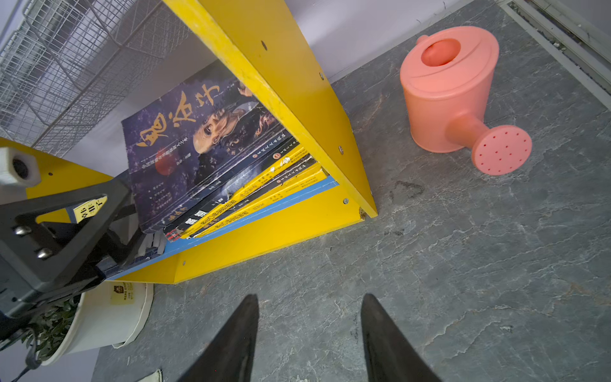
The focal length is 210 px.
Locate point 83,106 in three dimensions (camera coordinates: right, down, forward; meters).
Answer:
(-0.363, -0.117, 0.345)

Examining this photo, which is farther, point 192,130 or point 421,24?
point 421,24

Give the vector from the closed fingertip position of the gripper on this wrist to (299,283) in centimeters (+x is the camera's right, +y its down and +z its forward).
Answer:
(-1.3, 10.7, 26.8)

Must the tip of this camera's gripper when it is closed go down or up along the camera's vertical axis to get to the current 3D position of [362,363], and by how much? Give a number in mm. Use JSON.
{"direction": "down", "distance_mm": 167}

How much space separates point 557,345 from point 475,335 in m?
0.06

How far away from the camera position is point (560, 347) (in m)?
0.20

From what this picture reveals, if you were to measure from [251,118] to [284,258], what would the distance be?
0.26 metres

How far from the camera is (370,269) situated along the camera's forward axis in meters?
0.31

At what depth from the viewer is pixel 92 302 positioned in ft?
1.47

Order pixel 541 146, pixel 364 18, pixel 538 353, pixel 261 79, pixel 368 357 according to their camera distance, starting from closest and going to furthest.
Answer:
pixel 368 357
pixel 261 79
pixel 538 353
pixel 541 146
pixel 364 18

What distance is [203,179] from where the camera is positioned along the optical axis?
8.88 inches

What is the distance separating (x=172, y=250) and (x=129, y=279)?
0.21m

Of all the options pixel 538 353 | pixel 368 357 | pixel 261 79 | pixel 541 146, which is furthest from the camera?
pixel 541 146

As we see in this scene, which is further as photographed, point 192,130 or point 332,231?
point 332,231

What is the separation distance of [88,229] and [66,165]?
15.71 inches

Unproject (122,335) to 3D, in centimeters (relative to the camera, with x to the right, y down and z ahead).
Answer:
(-43.5, 33.1, 50.1)

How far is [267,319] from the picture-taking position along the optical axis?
36.8cm

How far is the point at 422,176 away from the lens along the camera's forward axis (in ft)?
1.06

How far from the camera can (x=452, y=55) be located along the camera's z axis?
25.8 cm

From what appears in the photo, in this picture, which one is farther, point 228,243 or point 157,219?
point 228,243

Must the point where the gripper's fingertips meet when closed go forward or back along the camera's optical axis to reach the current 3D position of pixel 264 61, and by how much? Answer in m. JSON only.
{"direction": "forward", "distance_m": 0.039}

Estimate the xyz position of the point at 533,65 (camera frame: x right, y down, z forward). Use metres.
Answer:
(0.320, -0.158, 0.304)

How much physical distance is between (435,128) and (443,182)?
0.08 meters

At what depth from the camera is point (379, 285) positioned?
0.30m

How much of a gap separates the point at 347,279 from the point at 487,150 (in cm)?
23.5

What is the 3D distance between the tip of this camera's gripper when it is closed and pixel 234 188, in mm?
169

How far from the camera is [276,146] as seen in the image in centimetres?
21.1
